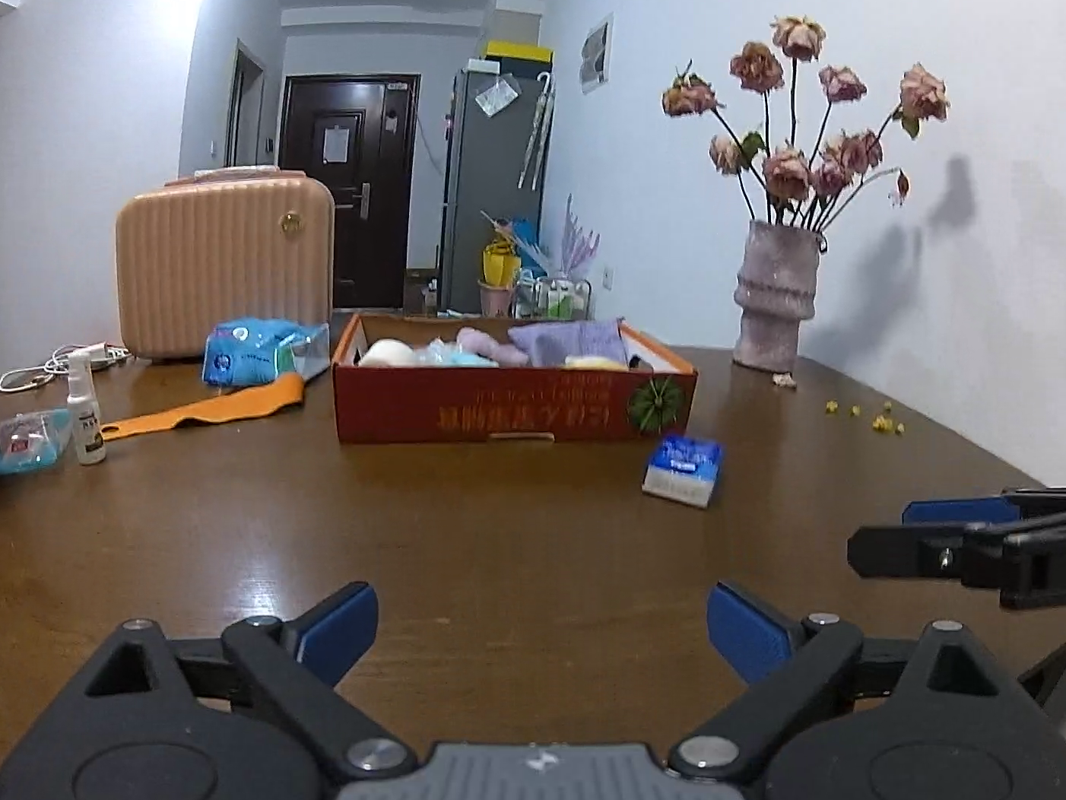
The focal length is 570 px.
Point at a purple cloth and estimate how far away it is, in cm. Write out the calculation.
Pixel: (549, 341)
Opposite edges: (515, 345), (623, 342)
Size in the image = √((623 - 515)² + (345 - 342)²) = 108 px
Actual size ≈ 12.6 cm
Depth = focal length × actual size / size in the image = 570 × 12.6 / 108 = 66.5 cm
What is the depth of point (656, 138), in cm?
164.7
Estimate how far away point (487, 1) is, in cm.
332.2
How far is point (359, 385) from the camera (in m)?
0.44
